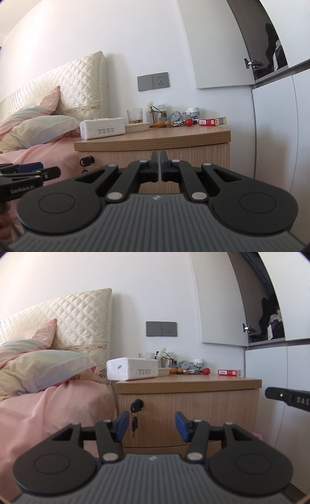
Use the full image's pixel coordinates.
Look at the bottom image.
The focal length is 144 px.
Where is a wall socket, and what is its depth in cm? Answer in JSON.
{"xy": [161, 329], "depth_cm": 75.4}
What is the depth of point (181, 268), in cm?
71.6
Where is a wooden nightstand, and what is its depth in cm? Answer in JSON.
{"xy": [188, 384], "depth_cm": 32.2}
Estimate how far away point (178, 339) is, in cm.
77.0
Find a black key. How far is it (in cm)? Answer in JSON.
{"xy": [137, 405], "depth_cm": 30.9}
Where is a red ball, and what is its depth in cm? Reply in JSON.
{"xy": [206, 371], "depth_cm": 56.0}
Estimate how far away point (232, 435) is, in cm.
7.3
